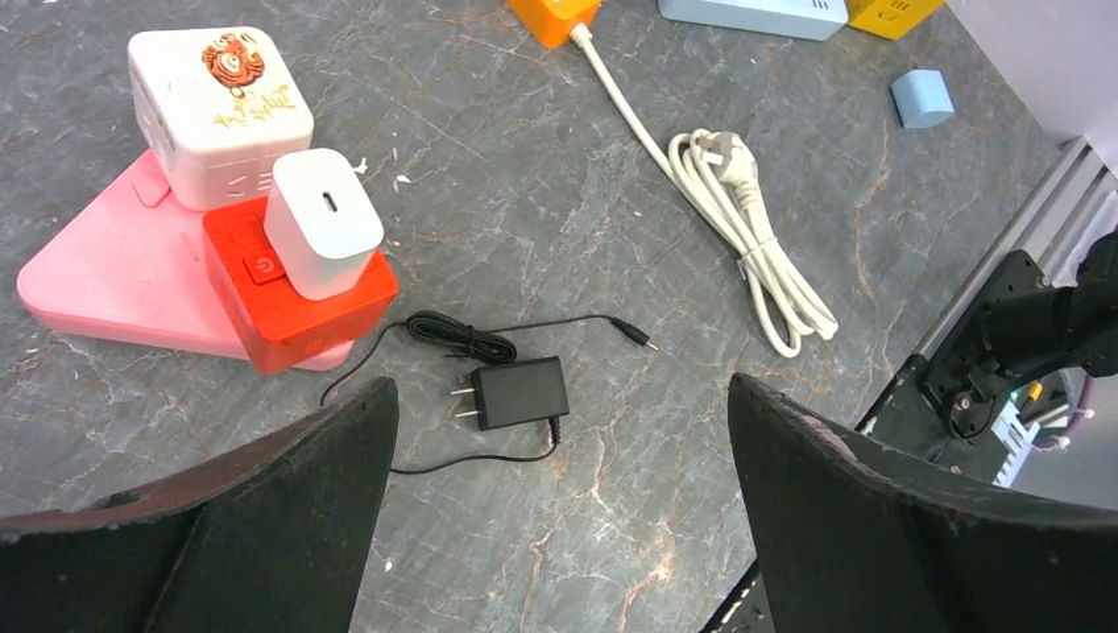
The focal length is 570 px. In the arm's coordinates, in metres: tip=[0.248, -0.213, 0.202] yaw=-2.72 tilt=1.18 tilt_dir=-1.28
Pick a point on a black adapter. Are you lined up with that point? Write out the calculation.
Black adapter: at (518, 388)
Going straight down, the gripper lands at: (461, 440)
Error right in the image ≈ 0.028 m
Error up in the image ≈ 0.027 m
Image right, in the arm's axes = (cos(yaw), sin(yaw)) = (cos(-2.72), sin(-2.72)) = (-0.912, -0.409)
Image up, in the arm's axes = (-sin(yaw), cos(yaw)) = (0.409, -0.912)
Move = error right × image right + error up × image up = 0.028 × (-0.912, -0.409) + 0.027 × (0.409, -0.912) = (-0.014, -0.036) m
Goal = tip + move = (0.248, -0.213) + (-0.014, -0.036) = (0.234, -0.249) m
Length of the move = √((-0.014)² + (-0.036)²) = 0.039 m
Lined up (within 0.02 m)? 0.039 ≥ 0.02, so no
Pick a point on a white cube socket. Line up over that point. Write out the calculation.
White cube socket: at (223, 112)
Going straight down, the gripper lands at: (461, 440)
Error right in the image ≈ -0.118 m
Error up in the image ≈ 0.124 m
Image right, in the arm's axes = (cos(yaw), sin(yaw)) = (cos(-2.72), sin(-2.72)) = (-0.912, -0.409)
Image up, in the arm's axes = (-sin(yaw), cos(yaw)) = (0.409, -0.912)
Move = error right × image right + error up × image up = -0.118 × (-0.912, -0.409) + 0.124 × (0.409, -0.912) = (0.158, -0.065) m
Goal = tip + move = (0.248, -0.213) + (0.158, -0.065) = (0.406, -0.278) m
Length of the move = √(0.158² + (-0.065)²) = 0.171 m
Lined up already (within 0.02 m)? 0.171 ≥ 0.02, so no
